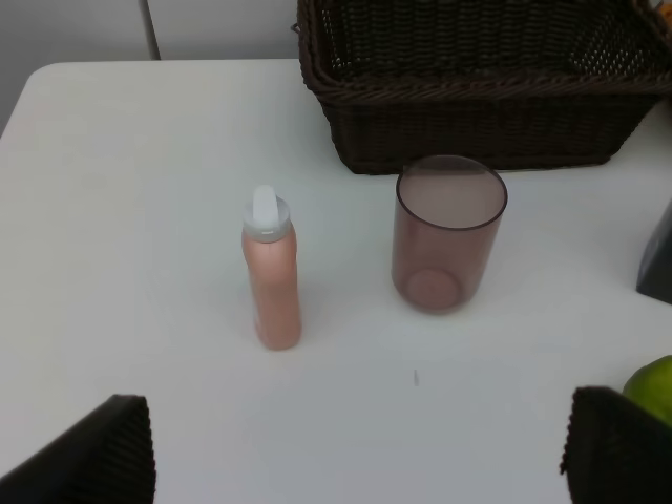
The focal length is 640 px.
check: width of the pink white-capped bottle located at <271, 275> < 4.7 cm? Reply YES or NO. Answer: YES
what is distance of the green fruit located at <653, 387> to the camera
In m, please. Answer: About 0.364 m from the camera.
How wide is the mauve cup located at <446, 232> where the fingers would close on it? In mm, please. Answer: The mauve cup located at <446, 232>: about 64 mm.
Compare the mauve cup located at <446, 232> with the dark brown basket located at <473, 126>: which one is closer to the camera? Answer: It's the mauve cup.
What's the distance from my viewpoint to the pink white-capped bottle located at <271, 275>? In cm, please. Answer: About 38.2 cm.
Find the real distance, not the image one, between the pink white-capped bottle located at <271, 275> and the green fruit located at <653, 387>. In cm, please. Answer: 22.7 cm or so.
